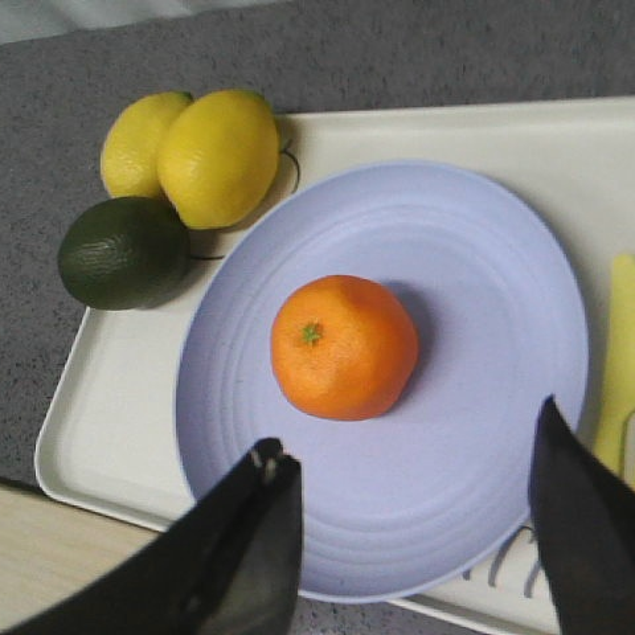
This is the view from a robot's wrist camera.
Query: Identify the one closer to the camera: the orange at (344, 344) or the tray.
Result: Of the orange at (344, 344) and the tray, the shallower in depth is the orange.
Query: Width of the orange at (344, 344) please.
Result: The true width of the orange at (344, 344) is 7.0 cm.
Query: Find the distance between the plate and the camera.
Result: From the look of it, the plate is 32.4 cm from the camera.
